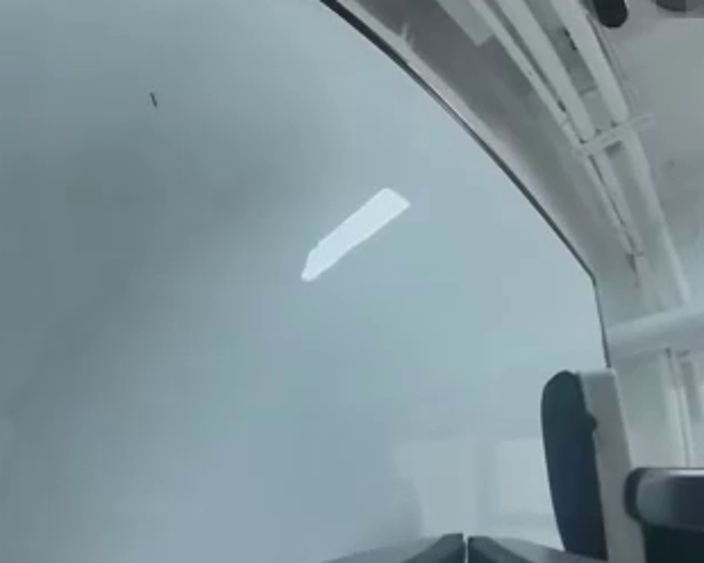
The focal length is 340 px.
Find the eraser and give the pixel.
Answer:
(584, 466)

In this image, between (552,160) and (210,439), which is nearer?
(210,439)

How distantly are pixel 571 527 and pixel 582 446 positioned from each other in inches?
1.72

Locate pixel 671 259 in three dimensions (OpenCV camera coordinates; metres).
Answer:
(1.815, -0.243, 1.479)

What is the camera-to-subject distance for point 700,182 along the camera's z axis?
174.4cm

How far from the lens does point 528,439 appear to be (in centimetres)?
29.4

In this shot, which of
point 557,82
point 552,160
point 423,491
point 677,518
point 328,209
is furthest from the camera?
point 552,160

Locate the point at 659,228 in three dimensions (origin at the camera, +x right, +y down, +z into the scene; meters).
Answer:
(1.849, -0.458, 1.619)

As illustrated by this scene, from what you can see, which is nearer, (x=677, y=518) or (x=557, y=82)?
(x=677, y=518)

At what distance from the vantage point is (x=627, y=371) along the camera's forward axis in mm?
1722

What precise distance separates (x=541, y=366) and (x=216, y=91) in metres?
0.416

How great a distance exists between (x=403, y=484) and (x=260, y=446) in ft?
0.319

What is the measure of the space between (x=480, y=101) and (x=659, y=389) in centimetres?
201.9

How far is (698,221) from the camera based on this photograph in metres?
1.675

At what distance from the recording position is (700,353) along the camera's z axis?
1322 mm

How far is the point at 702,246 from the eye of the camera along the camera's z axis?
1.587 metres

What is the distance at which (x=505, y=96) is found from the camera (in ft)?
6.002

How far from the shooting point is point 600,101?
132.1 cm
